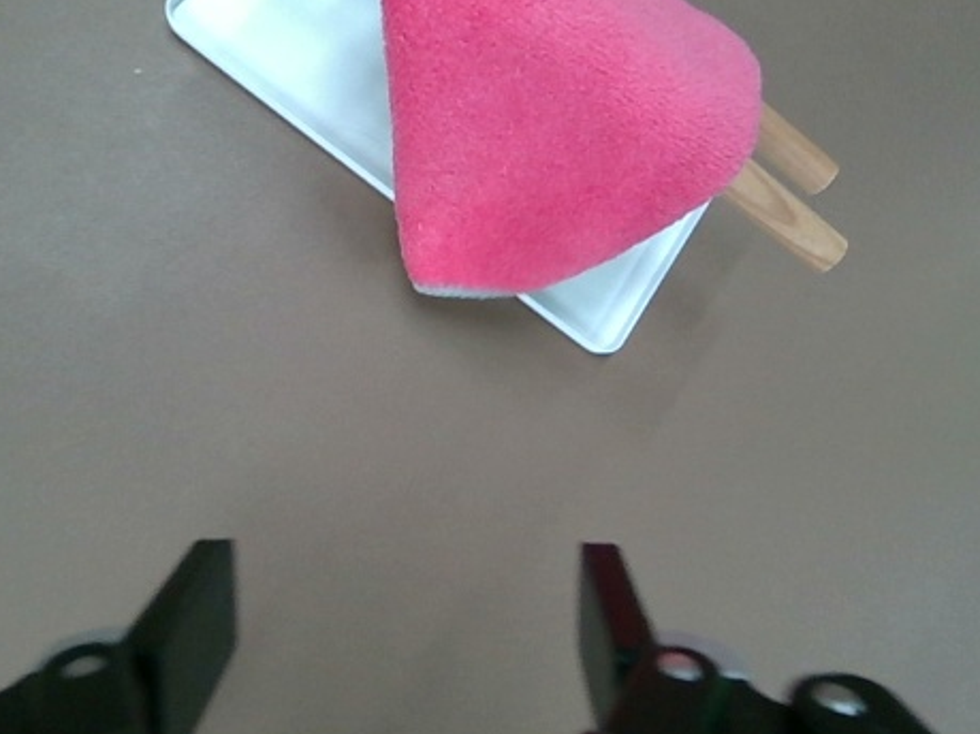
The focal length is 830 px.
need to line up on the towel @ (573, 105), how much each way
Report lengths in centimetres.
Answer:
Right: 4.4 cm / up: 10.1 cm.
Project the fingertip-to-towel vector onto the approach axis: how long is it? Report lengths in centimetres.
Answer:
8.8 cm.
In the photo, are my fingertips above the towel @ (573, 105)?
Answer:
No.
